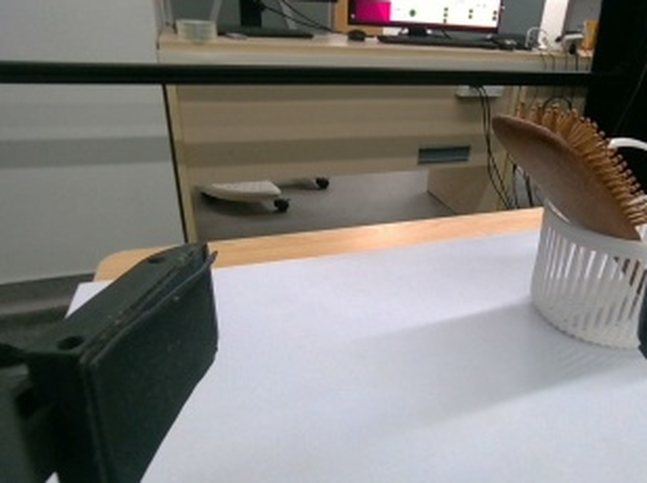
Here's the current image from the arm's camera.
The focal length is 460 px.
1. A vertical line starts at the photo's centre and slides sideways. To reach a side edge without ever crossing the white basket at (591,268), which way should it slide, left or right?
(A) right
(B) left
B
2. Which way should the camera pan to push the brown hairbrush at (553,143) further from the centre of the view, right or left?
(A) left
(B) right
A
